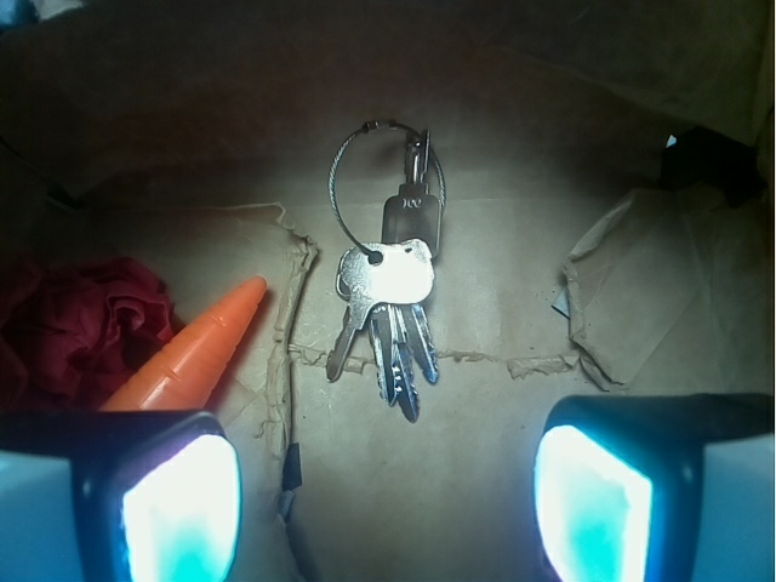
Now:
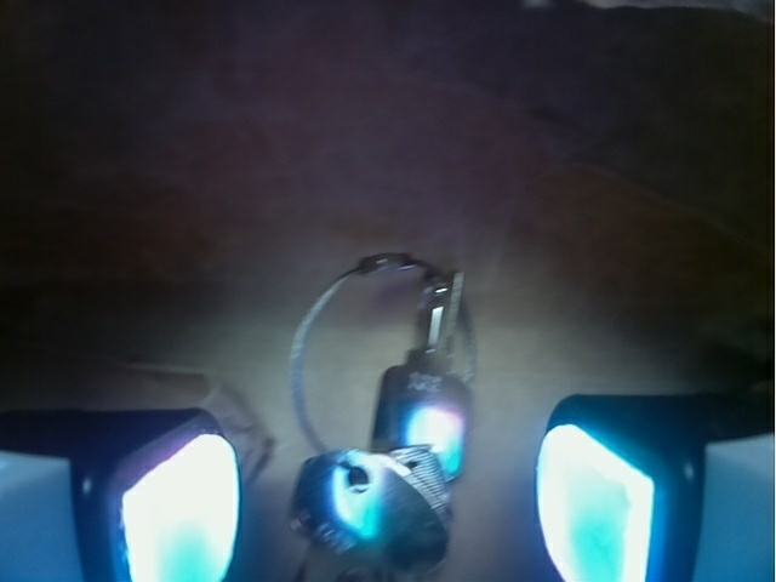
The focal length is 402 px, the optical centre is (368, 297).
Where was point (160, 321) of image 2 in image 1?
[236, 187]
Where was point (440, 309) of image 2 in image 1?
[419, 156]
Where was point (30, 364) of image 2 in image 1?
[152, 224]
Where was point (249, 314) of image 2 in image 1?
[293, 176]
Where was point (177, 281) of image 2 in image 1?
[244, 159]
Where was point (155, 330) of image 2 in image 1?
[233, 193]
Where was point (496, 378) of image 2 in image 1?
[461, 203]
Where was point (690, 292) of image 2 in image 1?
[593, 133]
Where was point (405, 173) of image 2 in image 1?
[387, 65]
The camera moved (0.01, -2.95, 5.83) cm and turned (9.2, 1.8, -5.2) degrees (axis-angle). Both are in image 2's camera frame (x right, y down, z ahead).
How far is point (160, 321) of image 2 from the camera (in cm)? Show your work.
Same point in image 1: (236, 187)
Lens distortion: small
Without the rotation = (236, 187) rotated by (-9.2, -1.8, 5.2) degrees = (234, 241)
Shift in y = 241 - 321 = -80 px
Pixels from centre = 241 - 297 = -56 px
Depth = (focal length · move down - pixels from centre · move ahead) / shift = (402 · (-2.95) - (-56) · 5.83) / (-80) = (-1185.9 - (-326.48)) / (-80) = -859.42 / (-80) = 10.7 cm
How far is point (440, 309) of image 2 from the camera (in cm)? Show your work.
Same point in image 1: (419, 156)
Lens distortion: small
Without the rotation = (419, 156) rotated by (-9.2, -1.8, 5.2) degrees = (414, 230)
Shift in y = 230 - 309 = -79 px
Pixels from centre = 230 - 297 = -67 px
Depth = (focal length · move down - pixels from centre · move ahead) / shift = (402 · (-2.95) - (-67) · 5.83) / (-79) = (-1185.9 - (-390.61)) / (-79) = -795.29 / (-79) = 10.1 cm
